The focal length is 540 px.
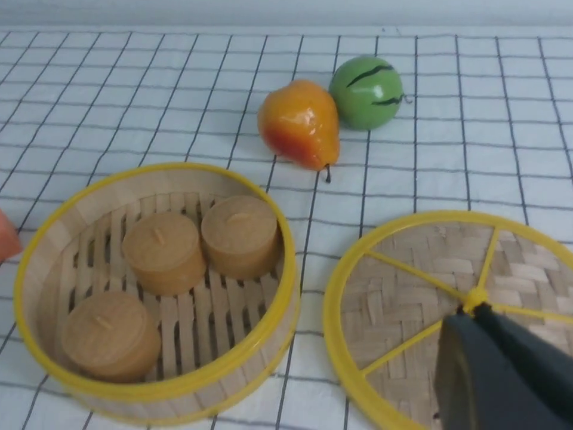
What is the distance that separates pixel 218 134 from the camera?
62.1 centimetres

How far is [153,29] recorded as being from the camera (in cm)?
78.3

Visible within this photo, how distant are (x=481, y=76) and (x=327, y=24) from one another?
0.226 meters

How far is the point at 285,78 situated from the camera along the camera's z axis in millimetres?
677

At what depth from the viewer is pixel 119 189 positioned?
19.33 inches

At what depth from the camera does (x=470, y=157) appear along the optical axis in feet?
1.848

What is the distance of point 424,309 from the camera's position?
419mm

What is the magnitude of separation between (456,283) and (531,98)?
289 millimetres

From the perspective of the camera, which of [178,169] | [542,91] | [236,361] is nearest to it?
[236,361]

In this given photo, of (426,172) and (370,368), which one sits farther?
(426,172)

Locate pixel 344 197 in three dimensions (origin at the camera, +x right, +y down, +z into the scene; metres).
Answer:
(0.058, -0.018, 0.543)

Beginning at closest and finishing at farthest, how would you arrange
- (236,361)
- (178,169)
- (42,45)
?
(236,361)
(178,169)
(42,45)

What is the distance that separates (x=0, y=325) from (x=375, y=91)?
41.3cm

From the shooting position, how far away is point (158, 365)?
1.335 feet

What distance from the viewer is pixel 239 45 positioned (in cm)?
73.5

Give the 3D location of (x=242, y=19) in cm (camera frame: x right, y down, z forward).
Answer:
(-6.3, -27.8, 77.0)

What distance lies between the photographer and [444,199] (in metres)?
0.529

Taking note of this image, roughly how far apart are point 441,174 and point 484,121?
0.305 feet

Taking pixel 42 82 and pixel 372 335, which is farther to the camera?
pixel 42 82

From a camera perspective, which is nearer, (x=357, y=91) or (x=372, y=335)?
(x=372, y=335)

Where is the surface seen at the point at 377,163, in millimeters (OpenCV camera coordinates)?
(94, -53, 570)

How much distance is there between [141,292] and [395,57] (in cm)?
43.4
